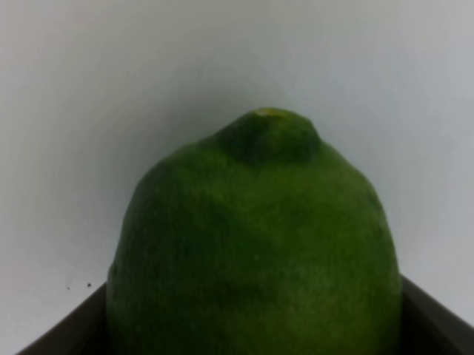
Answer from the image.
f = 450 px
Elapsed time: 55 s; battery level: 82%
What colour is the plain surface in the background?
The background surface is light grey.
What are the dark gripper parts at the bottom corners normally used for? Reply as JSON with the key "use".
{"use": "grasping and holding objects"}
Can you tell me the distance from the gripper's fingers to the fruit at (252,244)? (in millimetres)
about 57 millimetres
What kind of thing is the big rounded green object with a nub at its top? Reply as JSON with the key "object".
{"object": "fruit"}
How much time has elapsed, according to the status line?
The elapsed time is 55 seconds.
